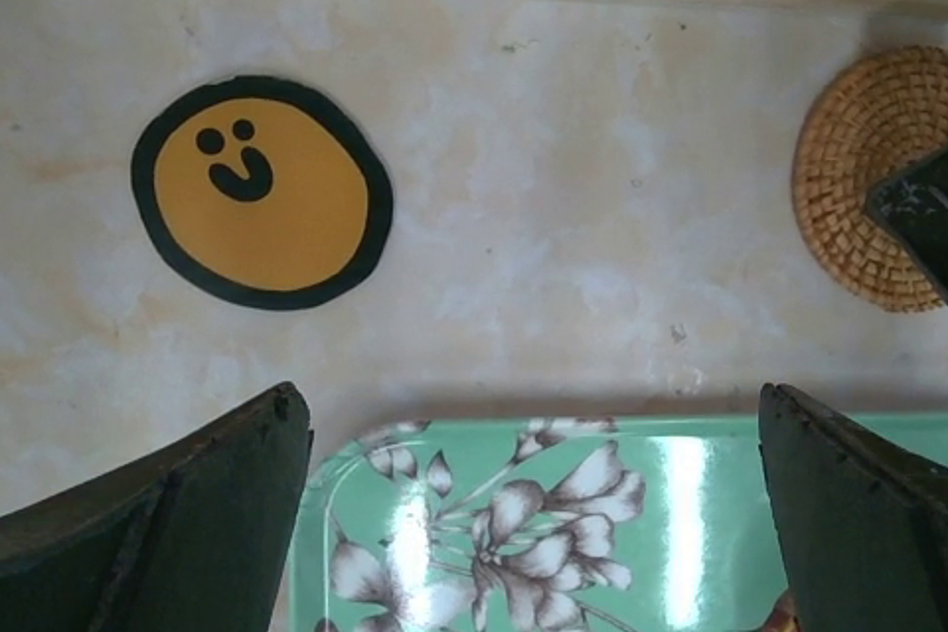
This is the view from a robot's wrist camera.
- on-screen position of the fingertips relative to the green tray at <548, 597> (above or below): above
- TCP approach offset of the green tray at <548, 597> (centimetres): 2.8
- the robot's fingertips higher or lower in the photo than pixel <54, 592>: higher
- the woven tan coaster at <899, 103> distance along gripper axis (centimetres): 18.4
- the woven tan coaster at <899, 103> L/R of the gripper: right
